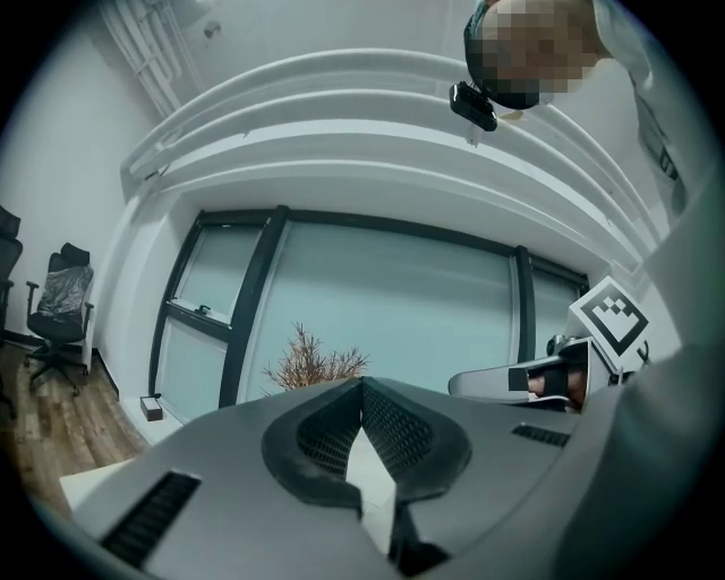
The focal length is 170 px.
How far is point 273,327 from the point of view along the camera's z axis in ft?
3.026

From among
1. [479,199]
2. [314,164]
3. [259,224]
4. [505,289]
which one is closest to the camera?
[479,199]

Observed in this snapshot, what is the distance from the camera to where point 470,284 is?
3.042 ft

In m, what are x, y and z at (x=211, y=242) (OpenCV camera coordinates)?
(-1.225, -0.397, 1.103)

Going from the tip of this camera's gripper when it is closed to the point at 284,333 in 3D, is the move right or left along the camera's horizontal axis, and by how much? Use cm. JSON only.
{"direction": "left", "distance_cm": 44.5}

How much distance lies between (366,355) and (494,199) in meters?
1.056

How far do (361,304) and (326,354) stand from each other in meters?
0.329

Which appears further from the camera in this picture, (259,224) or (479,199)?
(259,224)

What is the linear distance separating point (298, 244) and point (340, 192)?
1.395ft

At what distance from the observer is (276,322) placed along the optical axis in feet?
3.052

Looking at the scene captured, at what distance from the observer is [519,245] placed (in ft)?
2.930

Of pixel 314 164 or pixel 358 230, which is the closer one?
pixel 314 164

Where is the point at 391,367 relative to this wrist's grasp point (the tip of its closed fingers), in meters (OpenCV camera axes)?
(0.145, 0.341, 0.727)

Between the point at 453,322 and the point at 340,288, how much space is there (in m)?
0.665

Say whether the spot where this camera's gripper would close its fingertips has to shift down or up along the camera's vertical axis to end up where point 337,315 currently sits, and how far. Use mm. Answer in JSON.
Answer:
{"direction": "down", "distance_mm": 78}

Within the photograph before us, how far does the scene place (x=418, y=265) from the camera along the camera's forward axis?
97.3 centimetres

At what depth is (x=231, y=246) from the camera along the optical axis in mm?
1070

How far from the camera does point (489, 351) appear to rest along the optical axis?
82.1 centimetres

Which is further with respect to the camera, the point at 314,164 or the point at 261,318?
the point at 261,318

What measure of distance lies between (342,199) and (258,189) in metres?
0.552

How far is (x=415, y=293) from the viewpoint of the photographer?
0.931 metres

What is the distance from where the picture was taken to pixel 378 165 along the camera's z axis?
0.789 m

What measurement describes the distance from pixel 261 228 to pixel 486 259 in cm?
155.6

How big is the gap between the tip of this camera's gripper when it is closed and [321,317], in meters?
0.853

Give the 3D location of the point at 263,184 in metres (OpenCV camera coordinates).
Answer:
(-0.591, -0.647, 0.847)

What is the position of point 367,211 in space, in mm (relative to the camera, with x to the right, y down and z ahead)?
(35, -488, 981)

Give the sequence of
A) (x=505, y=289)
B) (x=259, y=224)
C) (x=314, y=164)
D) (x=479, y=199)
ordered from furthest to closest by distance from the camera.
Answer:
(x=259, y=224), (x=505, y=289), (x=314, y=164), (x=479, y=199)
